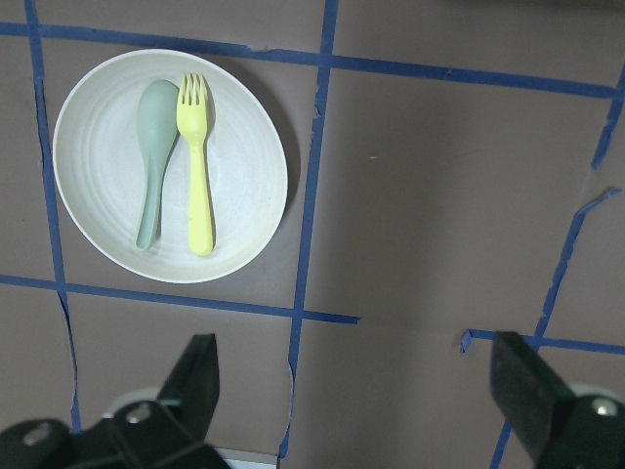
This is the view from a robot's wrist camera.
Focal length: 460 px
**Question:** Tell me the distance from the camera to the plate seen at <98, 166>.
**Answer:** 40.1 centimetres.

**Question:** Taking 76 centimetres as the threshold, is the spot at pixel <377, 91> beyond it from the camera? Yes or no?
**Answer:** No.

